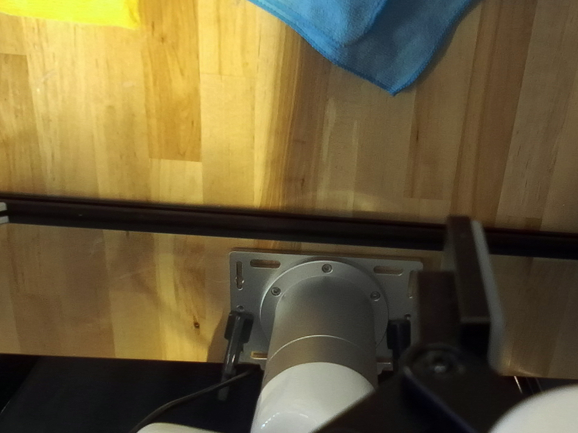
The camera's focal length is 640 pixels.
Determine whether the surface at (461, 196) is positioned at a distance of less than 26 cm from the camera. nope
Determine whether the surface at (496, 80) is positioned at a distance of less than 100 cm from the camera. yep
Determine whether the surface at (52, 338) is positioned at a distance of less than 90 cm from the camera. yep
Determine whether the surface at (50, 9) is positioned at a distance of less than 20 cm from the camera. nope
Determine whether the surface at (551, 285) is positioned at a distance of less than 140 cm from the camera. yep
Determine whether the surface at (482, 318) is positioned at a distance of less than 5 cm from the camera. nope
